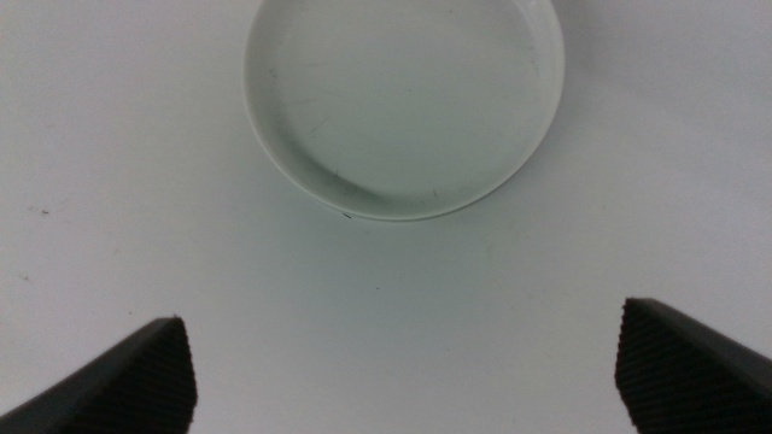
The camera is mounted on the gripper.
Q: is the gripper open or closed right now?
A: The gripper is open, with its two fingers spread wide apart.
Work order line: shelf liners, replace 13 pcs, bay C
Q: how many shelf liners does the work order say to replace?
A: 13 pcs
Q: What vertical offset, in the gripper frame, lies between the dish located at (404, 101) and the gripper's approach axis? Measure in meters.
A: 0.025 metres up relative to the gripper axis.
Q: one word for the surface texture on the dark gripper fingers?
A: Ridged
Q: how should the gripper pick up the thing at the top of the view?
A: Gently, by its rim
